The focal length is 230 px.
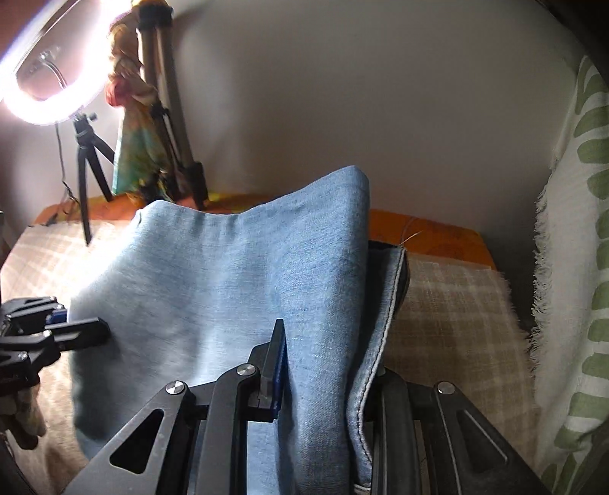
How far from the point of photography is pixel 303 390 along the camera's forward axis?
0.245 feet

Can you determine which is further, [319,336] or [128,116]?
[128,116]

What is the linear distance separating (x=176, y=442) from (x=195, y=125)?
0.337 m

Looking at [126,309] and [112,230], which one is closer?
[126,309]

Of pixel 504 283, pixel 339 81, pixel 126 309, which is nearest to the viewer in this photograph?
pixel 126 309

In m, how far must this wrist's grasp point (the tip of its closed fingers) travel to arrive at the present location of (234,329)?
0.047

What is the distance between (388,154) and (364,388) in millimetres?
281

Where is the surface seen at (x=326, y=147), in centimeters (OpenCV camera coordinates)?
(2.4, -14.5, 27.5)

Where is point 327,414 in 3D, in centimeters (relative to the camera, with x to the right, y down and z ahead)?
(0.7, 5.0, 6.6)

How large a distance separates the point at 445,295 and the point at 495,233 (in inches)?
8.29

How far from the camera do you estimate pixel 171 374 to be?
11.8 cm

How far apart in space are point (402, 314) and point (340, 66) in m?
0.273

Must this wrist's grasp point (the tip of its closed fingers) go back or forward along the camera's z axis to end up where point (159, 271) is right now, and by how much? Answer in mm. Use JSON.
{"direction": "forward", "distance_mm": 27}

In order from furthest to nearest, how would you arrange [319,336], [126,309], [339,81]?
[339,81], [126,309], [319,336]

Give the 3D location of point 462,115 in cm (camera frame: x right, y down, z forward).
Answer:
(19.1, -18.0, 20.1)

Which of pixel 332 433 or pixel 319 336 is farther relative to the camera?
pixel 319 336

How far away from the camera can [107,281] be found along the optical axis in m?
0.138

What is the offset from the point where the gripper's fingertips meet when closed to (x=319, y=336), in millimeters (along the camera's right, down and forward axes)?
(3, -9, -44)

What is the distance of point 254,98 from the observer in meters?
0.229

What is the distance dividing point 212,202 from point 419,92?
317mm

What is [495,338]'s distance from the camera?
0.652 ft

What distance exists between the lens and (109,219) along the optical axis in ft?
0.967

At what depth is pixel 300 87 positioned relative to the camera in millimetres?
217

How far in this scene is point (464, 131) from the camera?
21.7 centimetres

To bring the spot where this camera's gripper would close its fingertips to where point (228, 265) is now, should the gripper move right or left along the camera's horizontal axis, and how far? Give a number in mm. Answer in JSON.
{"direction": "left", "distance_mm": 58}

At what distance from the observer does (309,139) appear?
26.9 cm

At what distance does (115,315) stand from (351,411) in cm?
16.8
